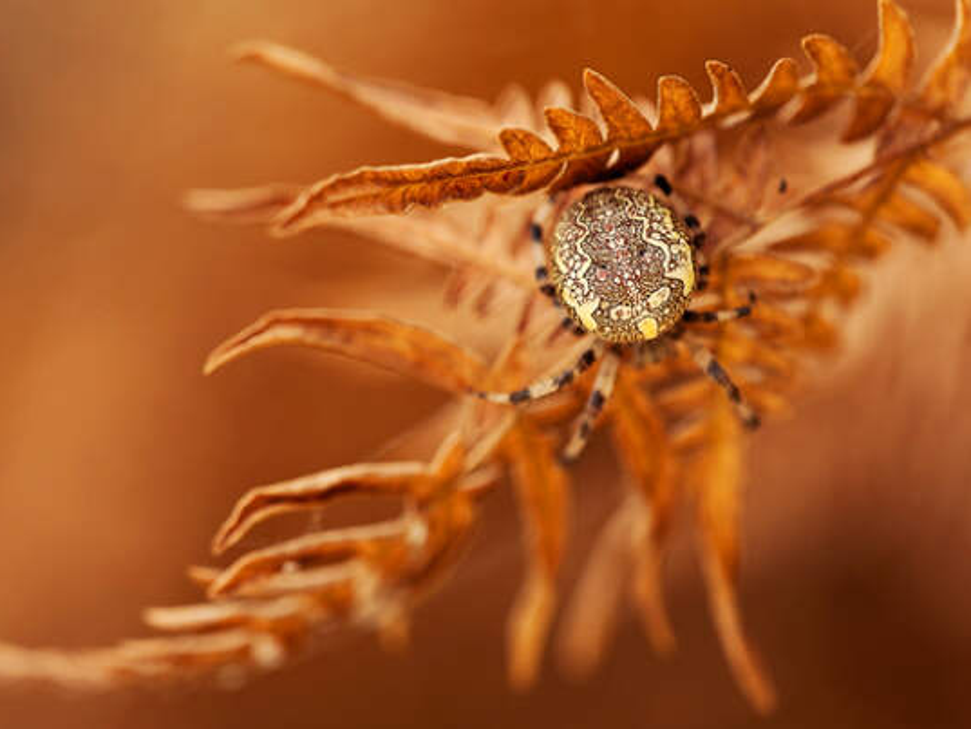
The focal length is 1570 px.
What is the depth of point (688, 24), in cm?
17.4
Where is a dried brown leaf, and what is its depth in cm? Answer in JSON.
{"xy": [539, 545], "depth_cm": 13.2}
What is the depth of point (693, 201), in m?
0.118
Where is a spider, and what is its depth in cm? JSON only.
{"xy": [622, 292], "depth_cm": 11.4}
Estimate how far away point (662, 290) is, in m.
0.114
